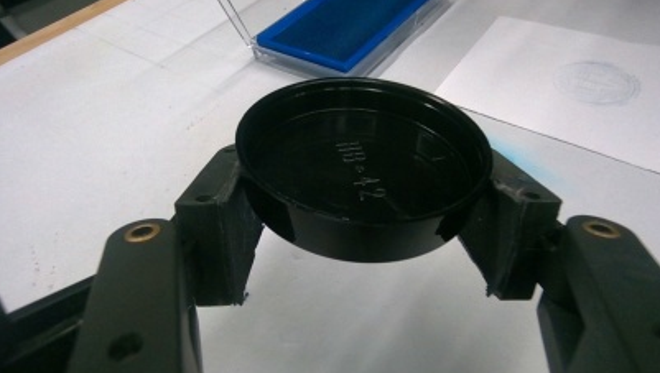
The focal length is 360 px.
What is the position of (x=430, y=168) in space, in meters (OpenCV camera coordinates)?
(0.024, -0.004, 0.083)

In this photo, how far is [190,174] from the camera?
202 mm

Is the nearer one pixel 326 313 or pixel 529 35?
pixel 326 313

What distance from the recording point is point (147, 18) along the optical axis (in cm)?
34.6

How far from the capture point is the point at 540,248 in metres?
0.065

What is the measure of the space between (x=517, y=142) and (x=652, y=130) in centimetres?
6.5

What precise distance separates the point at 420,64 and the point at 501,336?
0.174 meters

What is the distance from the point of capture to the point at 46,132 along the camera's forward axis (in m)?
0.250

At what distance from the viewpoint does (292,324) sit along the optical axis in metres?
0.142

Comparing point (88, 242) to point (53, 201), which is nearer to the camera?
point (88, 242)

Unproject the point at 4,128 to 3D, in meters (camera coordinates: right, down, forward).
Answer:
(-0.234, -0.041, 0.260)

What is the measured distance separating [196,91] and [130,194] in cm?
9.3

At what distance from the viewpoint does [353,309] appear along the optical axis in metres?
0.142

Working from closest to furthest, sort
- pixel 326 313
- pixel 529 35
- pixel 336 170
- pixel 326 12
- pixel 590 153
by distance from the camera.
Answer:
1. pixel 336 170
2. pixel 326 313
3. pixel 590 153
4. pixel 529 35
5. pixel 326 12

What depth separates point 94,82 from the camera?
0.931 ft

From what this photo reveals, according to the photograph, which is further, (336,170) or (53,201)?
(53,201)

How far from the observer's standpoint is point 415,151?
8.7cm

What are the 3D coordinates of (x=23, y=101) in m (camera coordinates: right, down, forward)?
(-0.238, -0.067, 0.281)

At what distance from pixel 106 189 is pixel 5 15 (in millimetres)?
1559

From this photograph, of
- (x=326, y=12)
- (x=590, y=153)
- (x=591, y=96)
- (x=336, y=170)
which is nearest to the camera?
(x=336, y=170)

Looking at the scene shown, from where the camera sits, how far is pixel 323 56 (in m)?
0.232

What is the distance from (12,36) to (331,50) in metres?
1.626

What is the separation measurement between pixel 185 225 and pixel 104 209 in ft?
0.517
